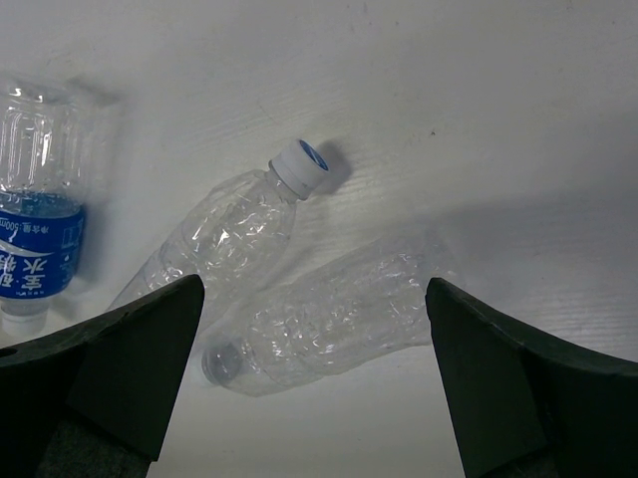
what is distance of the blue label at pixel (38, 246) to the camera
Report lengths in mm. 282 mm.
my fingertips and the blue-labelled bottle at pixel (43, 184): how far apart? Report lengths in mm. 250 mm.
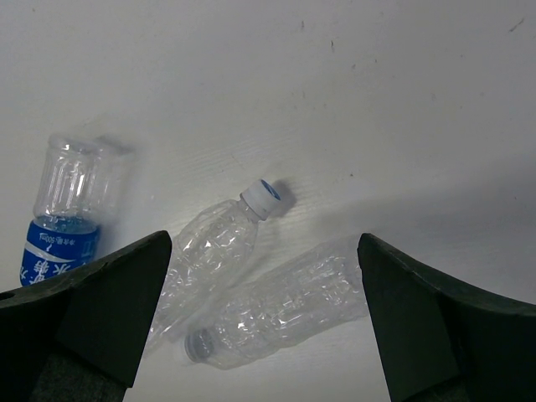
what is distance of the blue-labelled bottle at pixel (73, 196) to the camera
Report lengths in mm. 339 mm.
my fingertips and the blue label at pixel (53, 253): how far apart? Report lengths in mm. 271 mm.
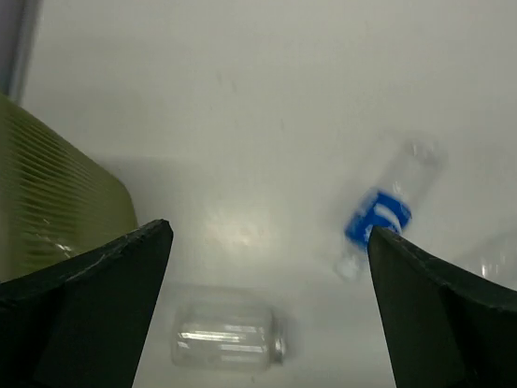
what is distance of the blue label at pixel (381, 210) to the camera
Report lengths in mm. 438 mm.
